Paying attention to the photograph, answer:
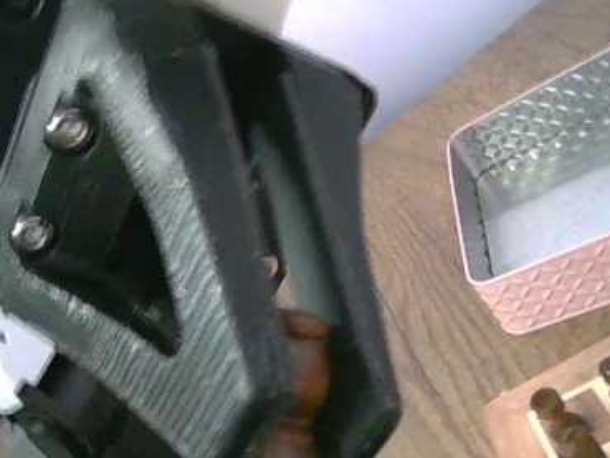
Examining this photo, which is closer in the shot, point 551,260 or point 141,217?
point 141,217

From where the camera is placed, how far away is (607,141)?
0.483 metres

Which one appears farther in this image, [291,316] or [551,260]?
[551,260]

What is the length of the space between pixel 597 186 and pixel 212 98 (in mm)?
415

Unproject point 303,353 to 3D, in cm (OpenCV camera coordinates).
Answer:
(0.0, 1.6, 8.1)

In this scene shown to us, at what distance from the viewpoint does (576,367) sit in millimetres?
337

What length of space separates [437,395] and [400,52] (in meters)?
0.451

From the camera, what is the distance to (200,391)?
0.075m

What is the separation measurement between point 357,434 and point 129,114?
0.179 feet

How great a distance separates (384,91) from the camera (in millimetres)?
763

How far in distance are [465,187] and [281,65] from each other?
1.290 feet

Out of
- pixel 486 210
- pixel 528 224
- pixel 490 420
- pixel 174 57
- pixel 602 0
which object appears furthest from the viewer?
pixel 602 0

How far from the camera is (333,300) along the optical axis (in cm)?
9.0

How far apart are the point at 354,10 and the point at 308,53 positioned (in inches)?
24.50

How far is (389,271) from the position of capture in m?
0.531

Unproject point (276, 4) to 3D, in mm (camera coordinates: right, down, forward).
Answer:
(-6, -45, 132)

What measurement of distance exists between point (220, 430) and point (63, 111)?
0.062 metres

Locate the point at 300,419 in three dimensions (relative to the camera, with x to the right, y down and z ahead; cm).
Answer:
(-0.1, 2.4, 8.0)

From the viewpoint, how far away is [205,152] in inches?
3.46

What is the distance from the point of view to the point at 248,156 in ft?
0.383

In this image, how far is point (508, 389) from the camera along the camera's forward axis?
1.254 feet

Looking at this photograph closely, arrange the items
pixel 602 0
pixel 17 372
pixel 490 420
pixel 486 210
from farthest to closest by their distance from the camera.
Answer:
pixel 602 0
pixel 486 210
pixel 17 372
pixel 490 420

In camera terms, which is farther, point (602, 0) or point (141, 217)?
point (602, 0)
